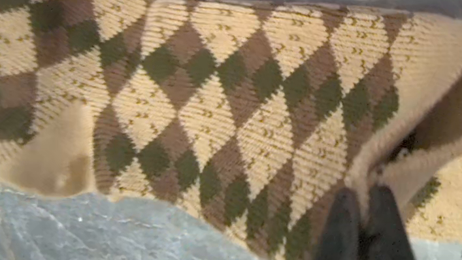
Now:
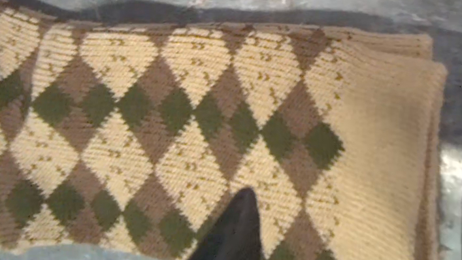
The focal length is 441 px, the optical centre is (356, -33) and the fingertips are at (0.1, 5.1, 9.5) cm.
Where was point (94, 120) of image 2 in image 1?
[196, 81]
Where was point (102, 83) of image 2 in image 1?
[206, 49]
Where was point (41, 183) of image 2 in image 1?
[135, 138]
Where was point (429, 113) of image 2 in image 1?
out of view
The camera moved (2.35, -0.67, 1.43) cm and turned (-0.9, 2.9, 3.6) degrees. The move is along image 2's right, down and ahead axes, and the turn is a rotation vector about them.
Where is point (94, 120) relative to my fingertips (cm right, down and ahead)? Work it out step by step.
Same point in image 1: (196, 81)
Lens distortion: small
Without the rotation = (196, 81) rotated by (0.9, -2.9, -3.6) degrees = (178, 86)
Disparity in x = 178 - 94 = 84 px
Pixels from centre = 178 - 356 = -178 px
Depth = (focal length × move right - pixels from centre × move ahead) / disparity = (441 × 2.35 - (-178) × 1.43) / 84 = (1036.35 - (-254.54)) / 84 = 1290.89 / 84 = 15.4 cm
Right of the camera ≈ -9.2 cm
Down from the camera ≈ 5.0 cm
Offset = (right, down, depth) - fingertips = (-9.2, 5.0, 15.4) - (0.1, 5.1, 9.5) = (-9.3, -0.1, 5.9) cm
Between the fingers? no
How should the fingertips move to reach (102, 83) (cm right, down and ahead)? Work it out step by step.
Same point in image 1: (206, 49)
Lens distortion: small
Without the rotation = (206, 49) rotated by (0.9, -2.9, -3.6) degrees = (187, 53)
Disparity in x = 187 - 102 = 85 px
Pixels from centre = 187 - 356 = -169 px
Depth = (focal length × move right - pixels from centre × move ahead) / disparity = (441 × 2.35 - (-169) × 1.43) / 85 = (1036.35 - (-241.67)) / 85 = 1278.02 / 85 = 15.0 cm
Right of the camera ≈ -8.7 cm
Down from the camera ≈ 3.7 cm
Offset = (right, down, depth) - fingertips = (-8.7, 3.7, 15.0) - (0.1, 5.1, 9.5) = (-8.8, -1.4, 5.5) cm
Between the fingers? no
